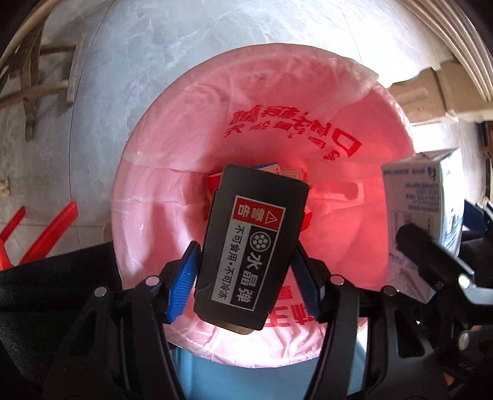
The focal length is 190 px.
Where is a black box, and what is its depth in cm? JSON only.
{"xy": [255, 218], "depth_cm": 9.9}
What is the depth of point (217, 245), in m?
0.103
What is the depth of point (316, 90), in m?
0.127
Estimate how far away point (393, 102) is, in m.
0.102
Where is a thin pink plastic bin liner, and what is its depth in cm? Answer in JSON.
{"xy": [293, 106], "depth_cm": 16.4}
